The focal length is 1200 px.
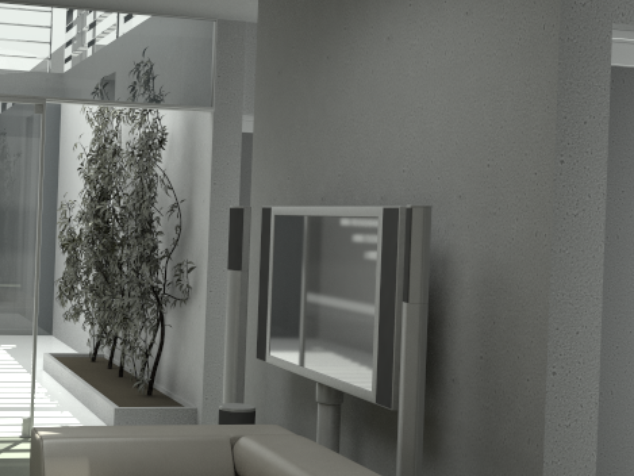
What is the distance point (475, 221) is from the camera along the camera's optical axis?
4545 millimetres

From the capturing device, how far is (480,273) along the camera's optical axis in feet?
14.8

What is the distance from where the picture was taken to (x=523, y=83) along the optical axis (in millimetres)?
4259

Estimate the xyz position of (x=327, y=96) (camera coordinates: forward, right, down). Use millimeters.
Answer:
(5932, 50, -696)

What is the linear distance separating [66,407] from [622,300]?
202 inches

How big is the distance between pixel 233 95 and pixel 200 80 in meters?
0.24

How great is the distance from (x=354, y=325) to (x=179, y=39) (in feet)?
10.9

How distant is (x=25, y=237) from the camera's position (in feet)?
23.9

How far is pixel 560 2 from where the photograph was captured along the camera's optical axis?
4.06m

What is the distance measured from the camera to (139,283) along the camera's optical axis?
8170 mm

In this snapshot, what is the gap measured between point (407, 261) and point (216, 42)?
3.86 metres

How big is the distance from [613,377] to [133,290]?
14.6 ft

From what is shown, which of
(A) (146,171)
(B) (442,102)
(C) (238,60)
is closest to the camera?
(B) (442,102)

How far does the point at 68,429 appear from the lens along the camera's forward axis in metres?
4.48

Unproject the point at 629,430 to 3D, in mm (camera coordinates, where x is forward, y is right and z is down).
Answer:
(4402, 1093, 679)

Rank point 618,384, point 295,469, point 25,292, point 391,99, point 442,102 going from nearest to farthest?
1. point 295,469
2. point 618,384
3. point 442,102
4. point 391,99
5. point 25,292

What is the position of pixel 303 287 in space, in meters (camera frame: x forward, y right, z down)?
(5.53, -0.07, 0.23)

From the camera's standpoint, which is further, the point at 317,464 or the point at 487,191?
the point at 487,191

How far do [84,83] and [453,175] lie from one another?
346 centimetres

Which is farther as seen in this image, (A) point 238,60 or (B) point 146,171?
(B) point 146,171

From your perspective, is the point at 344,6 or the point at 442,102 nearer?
the point at 442,102

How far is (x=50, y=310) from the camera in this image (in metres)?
13.5

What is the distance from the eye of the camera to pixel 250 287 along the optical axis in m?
6.94
